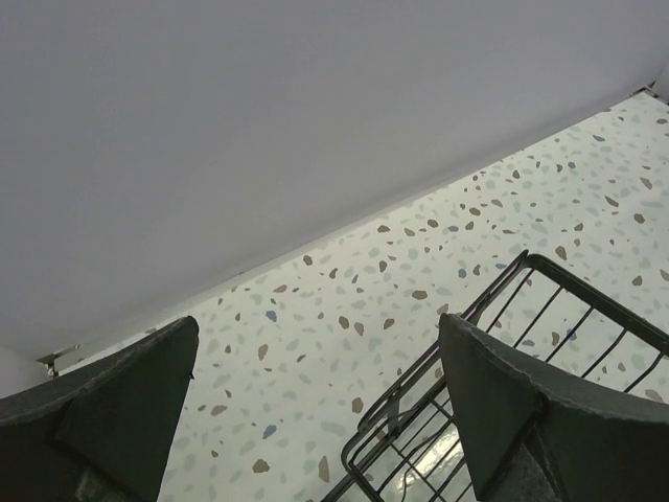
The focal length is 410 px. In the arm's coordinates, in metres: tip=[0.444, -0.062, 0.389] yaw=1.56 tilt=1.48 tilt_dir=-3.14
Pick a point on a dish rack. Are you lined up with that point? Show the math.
Dish rack: at (402, 455)
Spot straight below the gripper: (373, 475)
Offset right in the picture ≈ 0.035 m
Offset up in the picture ≈ 0.019 m
Picture right, in the arm's axes = (cos(yaw), sin(yaw)) = (cos(1.56), sin(1.56)) = (0.011, 1.000)
Picture up, in the arm's axes = (-sin(yaw), cos(yaw)) = (-1.000, 0.011)
Move = offset right · picture right + offset up · picture up = 0.035 · (0.011, 1.000) + 0.019 · (-1.000, 0.011) = (-0.019, 0.035) m
Goal = tip + move = (0.444, -0.062) + (-0.019, 0.035) = (0.425, -0.027) m
Length of the move = √((-0.019)² + 0.035²) = 0.040 m
Lined up (within 0.02 m)? 0.040 ≥ 0.02, so no
